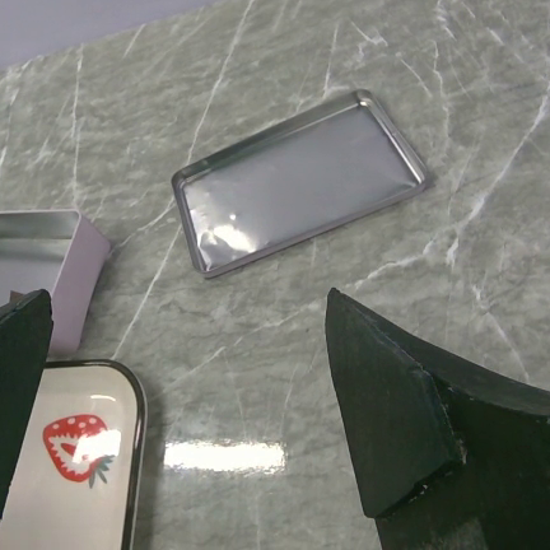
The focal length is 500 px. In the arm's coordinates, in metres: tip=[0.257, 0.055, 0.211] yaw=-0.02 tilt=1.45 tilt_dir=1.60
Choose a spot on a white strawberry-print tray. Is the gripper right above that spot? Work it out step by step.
White strawberry-print tray: at (75, 480)
Spot straight below the gripper: (322, 437)
Offset right in the image ≈ -0.176 m
Offset up in the image ≈ -0.020 m
Image right, in the arm's axes = (cos(yaw), sin(yaw)) = (cos(-0.02), sin(-0.02)) = (1.000, -0.020)
Image up, in the arm's axes = (-sin(yaw), cos(yaw)) = (0.020, 1.000)
Move = offset right × image right + offset up × image up = -0.176 × (1.000, -0.020) + (-0.020) × (0.020, 1.000) = (-0.176, -0.016) m
Goal = tip + move = (0.257, 0.055) + (-0.176, -0.016) = (0.081, 0.039) m
Length of the move = √((-0.176)² + (-0.016)²) = 0.177 m
Lined up (within 0.02 m)? 0.177 ≥ 0.02, so no
